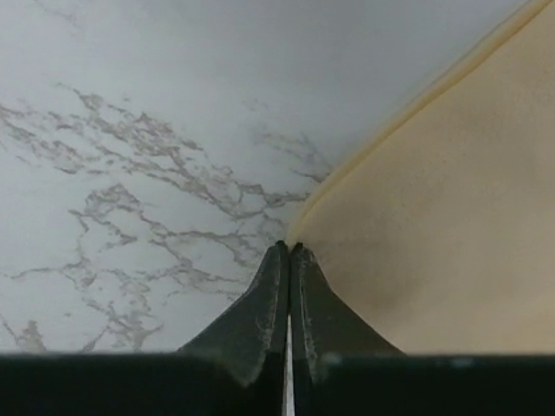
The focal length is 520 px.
Please verify whether the lens is less than 7 inches from point [239, 227]. Return JSON.
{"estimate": true}
Along the viewing direction, how far away is point [418, 168] in inches? Return JSON.
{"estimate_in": 5.5}
Estimate how far point [239, 227] lies from point [230, 230] in the physical scene. Answer in inches. Return JSON.
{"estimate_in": 0.1}
